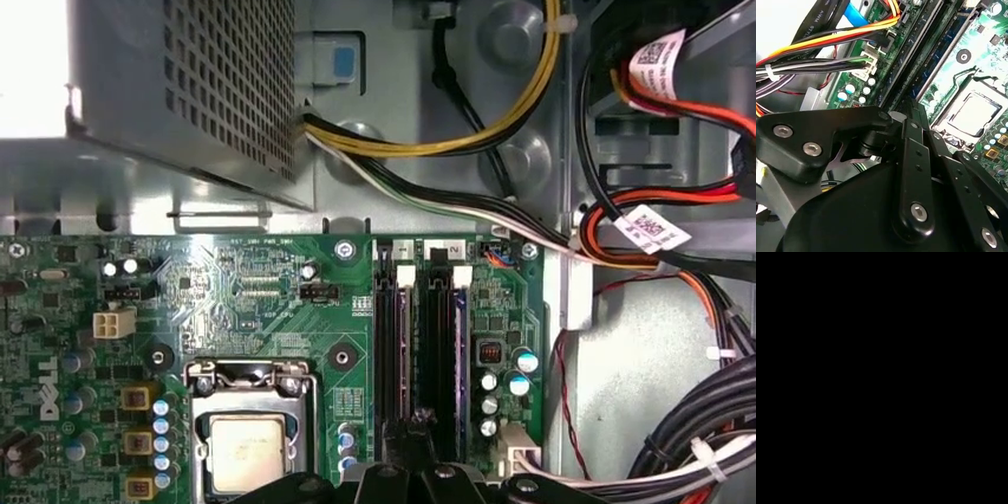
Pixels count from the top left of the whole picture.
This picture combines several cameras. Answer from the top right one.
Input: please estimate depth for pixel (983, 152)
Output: 0.21 m
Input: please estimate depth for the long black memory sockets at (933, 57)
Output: 0.16 m
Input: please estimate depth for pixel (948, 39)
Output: 0.15 m
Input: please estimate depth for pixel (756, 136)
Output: 0.07 m
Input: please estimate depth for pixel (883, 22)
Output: 0.12 m
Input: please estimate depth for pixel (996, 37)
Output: 0.15 m
